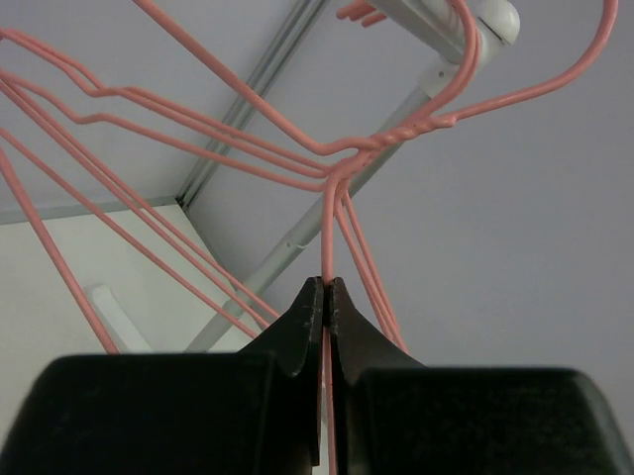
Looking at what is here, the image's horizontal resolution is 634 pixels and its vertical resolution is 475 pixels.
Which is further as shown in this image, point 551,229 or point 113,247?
point 113,247

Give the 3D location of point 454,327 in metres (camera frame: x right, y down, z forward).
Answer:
(0.211, 0.142, 0.616)

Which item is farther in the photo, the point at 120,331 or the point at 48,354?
the point at 120,331

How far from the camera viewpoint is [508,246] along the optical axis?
0.556 metres

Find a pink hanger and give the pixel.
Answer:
[329, 228]

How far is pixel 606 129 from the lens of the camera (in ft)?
1.568

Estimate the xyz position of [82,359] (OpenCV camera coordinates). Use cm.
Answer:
(-2.1, 1.1, 3.4)

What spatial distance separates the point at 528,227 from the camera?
54.0cm

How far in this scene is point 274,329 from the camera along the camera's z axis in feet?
0.308

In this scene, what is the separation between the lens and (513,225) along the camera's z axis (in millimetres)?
549

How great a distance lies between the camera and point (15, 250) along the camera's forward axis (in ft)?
1.878

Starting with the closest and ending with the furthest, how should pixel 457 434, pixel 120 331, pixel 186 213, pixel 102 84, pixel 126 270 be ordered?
pixel 457 434 < pixel 102 84 < pixel 120 331 < pixel 126 270 < pixel 186 213

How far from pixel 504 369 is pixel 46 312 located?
66.4 centimetres

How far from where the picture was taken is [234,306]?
0.422m

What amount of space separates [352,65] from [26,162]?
520 millimetres

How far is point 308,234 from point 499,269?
352 millimetres

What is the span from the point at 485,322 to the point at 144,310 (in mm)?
551

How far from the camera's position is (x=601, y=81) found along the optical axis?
1.553 feet
